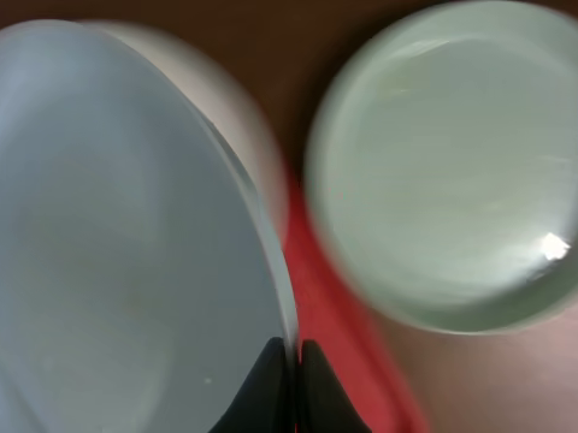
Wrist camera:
Between the point at (365, 247) and the point at (131, 374), which is nearer the lens?
The point at (131, 374).
